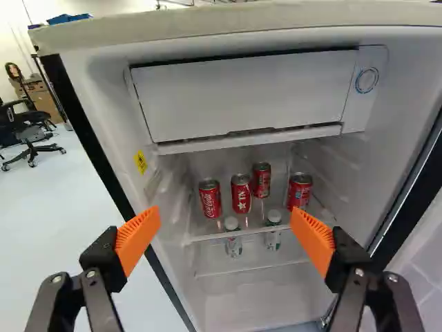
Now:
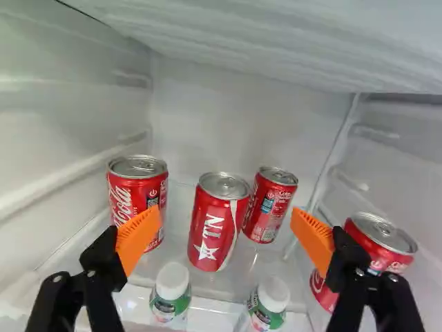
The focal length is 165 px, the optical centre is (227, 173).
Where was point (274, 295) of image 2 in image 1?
[274, 216]
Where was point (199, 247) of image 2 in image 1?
[238, 205]
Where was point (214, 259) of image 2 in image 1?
[245, 207]
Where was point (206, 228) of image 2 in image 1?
[239, 197]
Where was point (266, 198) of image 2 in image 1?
[259, 178]
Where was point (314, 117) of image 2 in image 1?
hidden
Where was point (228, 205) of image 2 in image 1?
[245, 186]
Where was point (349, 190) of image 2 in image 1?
[301, 159]
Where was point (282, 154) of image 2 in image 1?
[262, 149]
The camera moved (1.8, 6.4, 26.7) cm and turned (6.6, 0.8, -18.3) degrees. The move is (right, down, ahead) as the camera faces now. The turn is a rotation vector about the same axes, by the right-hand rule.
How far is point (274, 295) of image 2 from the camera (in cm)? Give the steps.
Match in image 1: (274, 216)
Lens distortion: small
Without the rotation = (274, 216) rotated by (-6.6, -0.8, 18.3) degrees = (254, 249)
Disparity in y = 249 - 295 = -46 px
Pixels from centre = 249 - 173 = 76 px
Depth = (focal length · move down - pixels from centre · move ahead) / disparity = (165 · 6.4 - 76 · 26.7) / (-46) = (1056 - 2029.2) / (-46) = -973.2 / (-46) = 21.2 cm
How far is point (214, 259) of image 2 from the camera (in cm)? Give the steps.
Match in image 1: (245, 207)
Lens distortion: small
Without the rotation = (245, 207) rotated by (-6.6, -0.8, 18.3) degrees = (228, 231)
Disparity in y = 231 - 259 = -28 px
Pixels from centre = 231 - 173 = 58 px
Depth = (focal length · move down - pixels from centre · move ahead) / disparity = (165 · 6.4 - 58 · 26.7) / (-28) = (1056 - 1548.6) / (-28) = -492.6 / (-28) = 17.6 cm
